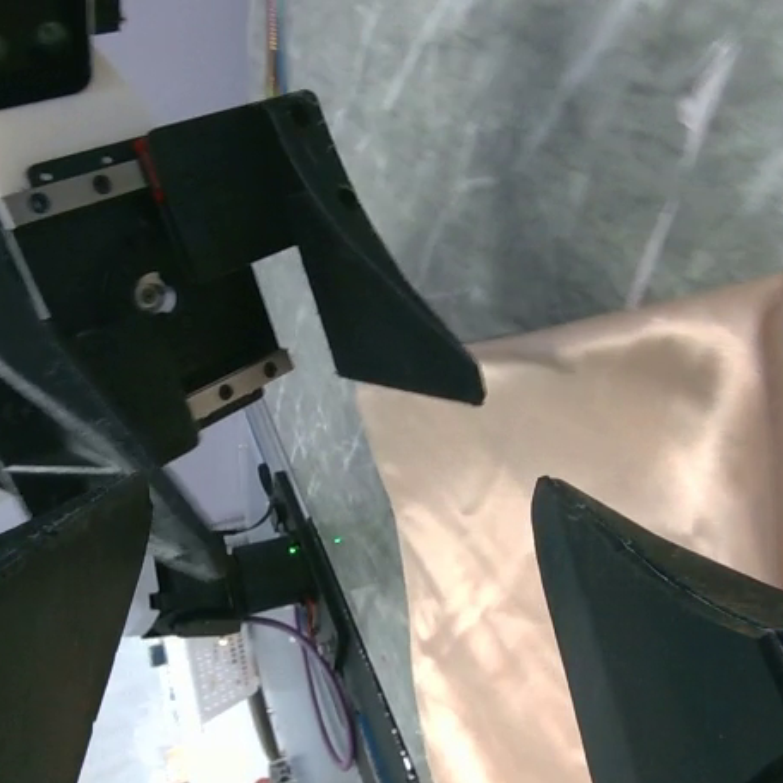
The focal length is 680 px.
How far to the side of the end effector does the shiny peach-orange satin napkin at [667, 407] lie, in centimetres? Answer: About 8.7 cm right.
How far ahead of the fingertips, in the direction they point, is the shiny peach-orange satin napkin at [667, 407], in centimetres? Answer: The shiny peach-orange satin napkin at [667, 407]: 3.5 cm.
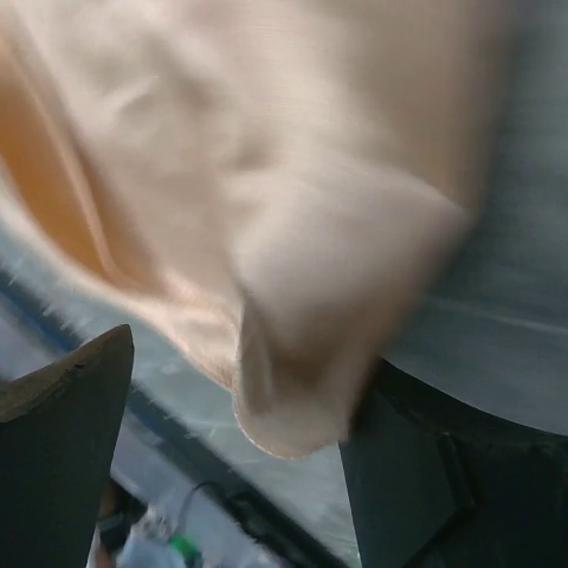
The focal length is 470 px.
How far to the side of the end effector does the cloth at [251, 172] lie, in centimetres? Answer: About 0.7 cm right.
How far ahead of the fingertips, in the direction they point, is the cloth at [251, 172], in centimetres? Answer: The cloth at [251, 172]: 2.0 cm.
